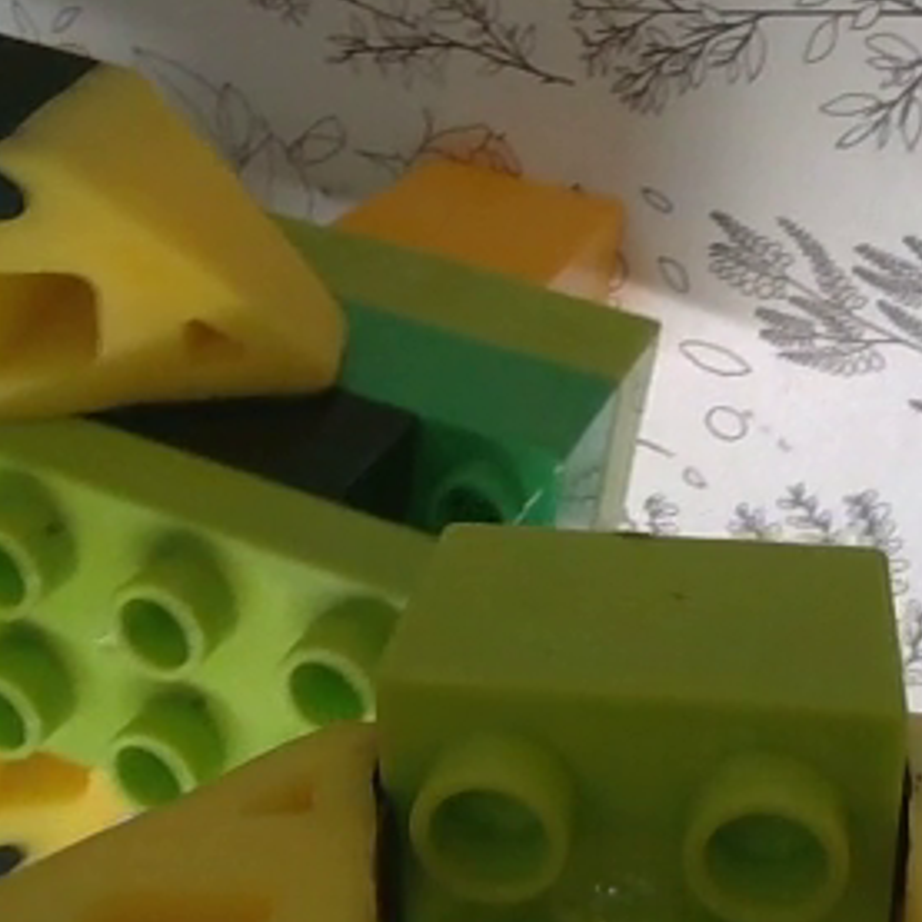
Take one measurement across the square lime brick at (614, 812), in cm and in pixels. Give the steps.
Real size ≈ 3.1 cm
Endpoints: (384, 812), (900, 812)
Size in the image = 900 - 384 = 516 px
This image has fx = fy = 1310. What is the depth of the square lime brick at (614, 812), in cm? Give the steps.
Depth = focal length · real size / size in the image = 1310 · 3.1 / 516 = 7.9 cm
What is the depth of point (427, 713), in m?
0.077
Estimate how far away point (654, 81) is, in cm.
19.3
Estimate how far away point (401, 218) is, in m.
0.180
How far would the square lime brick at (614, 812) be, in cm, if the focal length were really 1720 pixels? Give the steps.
Depth = focal length · real size / size in the image = 1720 · 3.1 / 516 = 10.3 cm
